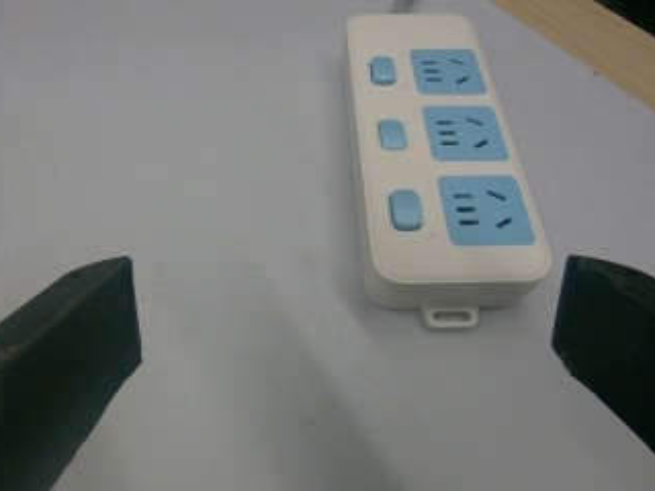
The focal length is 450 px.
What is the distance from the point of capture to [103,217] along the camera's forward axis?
20.9cm

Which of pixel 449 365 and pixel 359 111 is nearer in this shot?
pixel 449 365

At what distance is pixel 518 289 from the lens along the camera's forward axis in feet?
0.58

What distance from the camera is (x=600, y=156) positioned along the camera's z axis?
24.1 centimetres

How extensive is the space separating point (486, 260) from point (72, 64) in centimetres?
26.3

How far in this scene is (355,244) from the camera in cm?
20.7

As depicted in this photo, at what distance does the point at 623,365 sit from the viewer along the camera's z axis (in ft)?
0.26

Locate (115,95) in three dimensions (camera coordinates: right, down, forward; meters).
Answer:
(-0.123, -0.087, 0.251)

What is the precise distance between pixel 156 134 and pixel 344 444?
182 mm

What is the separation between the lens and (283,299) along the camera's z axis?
19.1cm

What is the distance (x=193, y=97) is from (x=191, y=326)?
0.14 metres

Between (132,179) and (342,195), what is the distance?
107mm

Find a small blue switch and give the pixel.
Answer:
(404, 209)

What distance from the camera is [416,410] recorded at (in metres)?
0.17

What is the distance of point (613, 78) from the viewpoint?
11.84 inches

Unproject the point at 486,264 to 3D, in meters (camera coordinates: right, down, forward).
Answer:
(0.060, 0.007, 0.172)

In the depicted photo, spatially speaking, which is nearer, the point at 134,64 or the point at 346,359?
the point at 346,359

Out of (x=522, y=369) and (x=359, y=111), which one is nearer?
(x=522, y=369)
